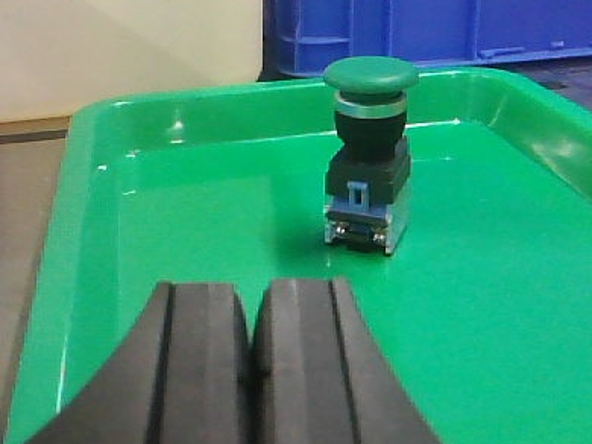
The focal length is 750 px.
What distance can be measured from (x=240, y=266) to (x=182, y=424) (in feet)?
0.75

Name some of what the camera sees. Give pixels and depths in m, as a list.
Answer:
- green button [371, 152]: 0.298 m

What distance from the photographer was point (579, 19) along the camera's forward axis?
55.5 centimetres

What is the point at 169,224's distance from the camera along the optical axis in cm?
34.2

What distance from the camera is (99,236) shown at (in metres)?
0.30

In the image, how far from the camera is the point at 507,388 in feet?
0.80

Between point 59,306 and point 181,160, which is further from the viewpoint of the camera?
point 181,160

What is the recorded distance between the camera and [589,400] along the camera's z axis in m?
0.24

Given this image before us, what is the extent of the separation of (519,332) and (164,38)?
294 millimetres

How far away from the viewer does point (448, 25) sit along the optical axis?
534mm

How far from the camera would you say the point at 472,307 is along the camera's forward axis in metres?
0.28

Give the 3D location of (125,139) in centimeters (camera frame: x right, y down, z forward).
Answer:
(-9.4, -4.5, 40.8)

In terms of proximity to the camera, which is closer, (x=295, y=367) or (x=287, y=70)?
(x=295, y=367)

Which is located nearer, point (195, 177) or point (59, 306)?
point (59, 306)

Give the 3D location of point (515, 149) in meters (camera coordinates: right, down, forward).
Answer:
(0.118, -0.039, 0.411)

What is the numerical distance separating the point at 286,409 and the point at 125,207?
0.29 metres

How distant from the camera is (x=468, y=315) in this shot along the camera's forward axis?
27.6 cm
